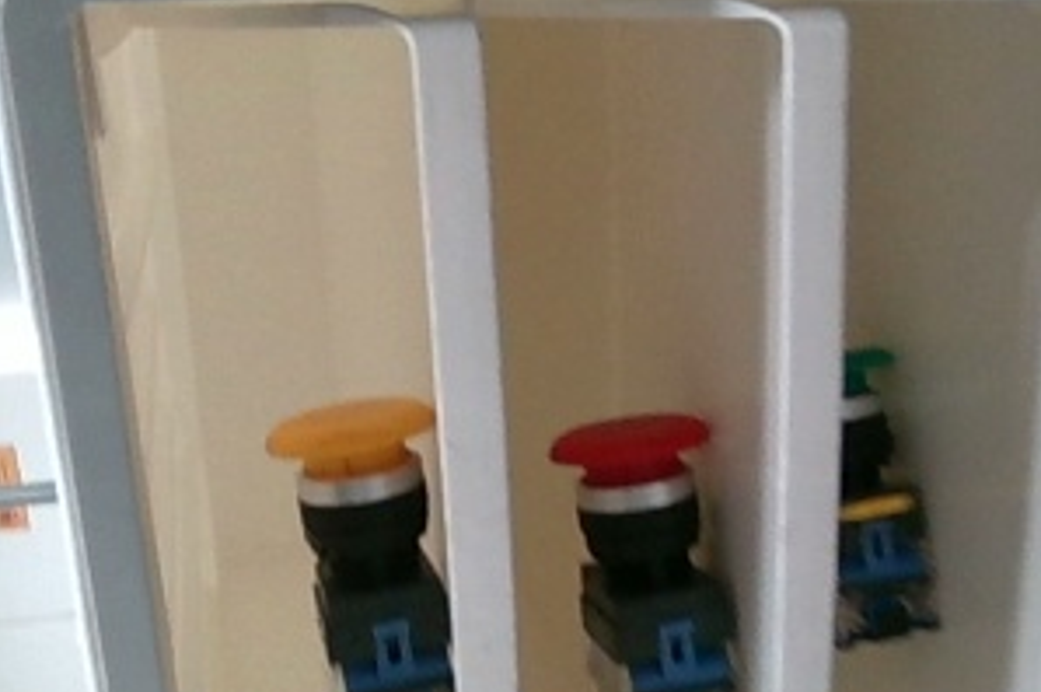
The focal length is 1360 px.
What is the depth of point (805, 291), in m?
0.251
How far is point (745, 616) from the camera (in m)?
0.309
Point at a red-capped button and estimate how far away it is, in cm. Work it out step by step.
Pixel: (641, 449)
Endpoints: (550, 449), (693, 449)
Size in pixels = 693 − 550 = 143 px
Actual size ≈ 3.3 cm
Depth = focal length × actual size ÷ size in pixels = 1360 × 3.3 ÷ 143 = 31.4 cm
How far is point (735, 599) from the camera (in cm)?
31.5
